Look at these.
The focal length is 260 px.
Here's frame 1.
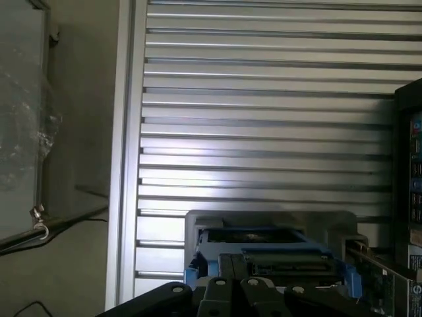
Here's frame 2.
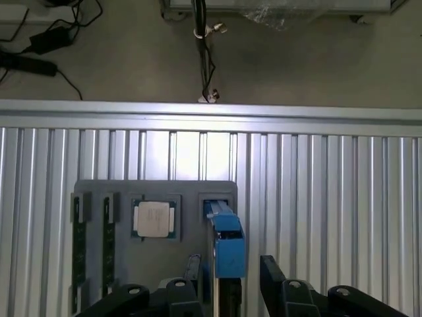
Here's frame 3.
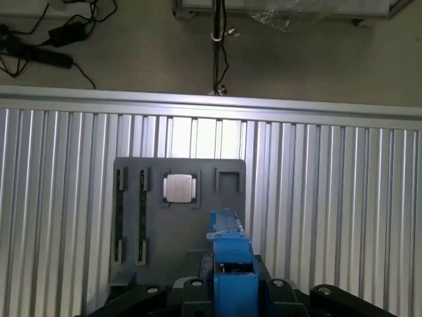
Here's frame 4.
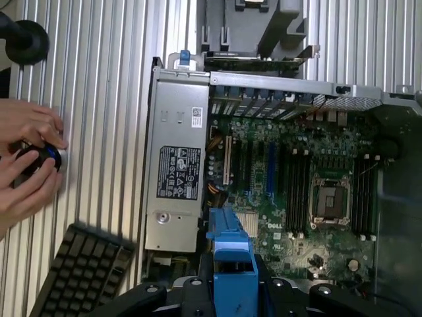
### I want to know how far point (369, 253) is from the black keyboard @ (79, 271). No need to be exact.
20 inches

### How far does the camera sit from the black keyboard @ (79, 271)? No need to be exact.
17 inches

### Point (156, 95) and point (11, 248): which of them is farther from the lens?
Point (11, 248)

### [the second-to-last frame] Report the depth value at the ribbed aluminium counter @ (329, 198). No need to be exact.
16 inches

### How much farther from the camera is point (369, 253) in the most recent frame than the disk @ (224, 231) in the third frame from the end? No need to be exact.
12 inches

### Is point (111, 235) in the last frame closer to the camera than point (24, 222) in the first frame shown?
Yes

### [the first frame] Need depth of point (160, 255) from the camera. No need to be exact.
13 inches

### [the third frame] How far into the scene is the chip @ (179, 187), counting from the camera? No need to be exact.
15 inches

